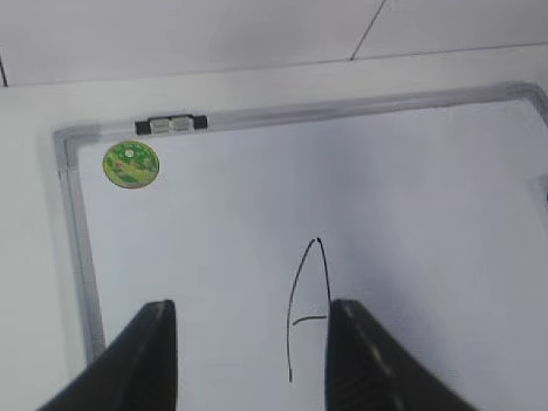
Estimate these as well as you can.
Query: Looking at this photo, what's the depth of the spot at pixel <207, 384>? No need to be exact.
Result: Its depth is about 49 centimetres.
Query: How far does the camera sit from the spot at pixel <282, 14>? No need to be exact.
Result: The spot at pixel <282, 14> sits about 59 centimetres away.
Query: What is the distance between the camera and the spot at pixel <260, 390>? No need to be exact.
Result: Depth: 50 centimetres.
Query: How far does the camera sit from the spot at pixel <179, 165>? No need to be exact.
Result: That's 57 centimetres.
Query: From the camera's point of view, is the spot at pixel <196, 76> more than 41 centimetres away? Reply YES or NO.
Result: YES
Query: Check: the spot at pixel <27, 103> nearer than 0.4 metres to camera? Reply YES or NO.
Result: NO
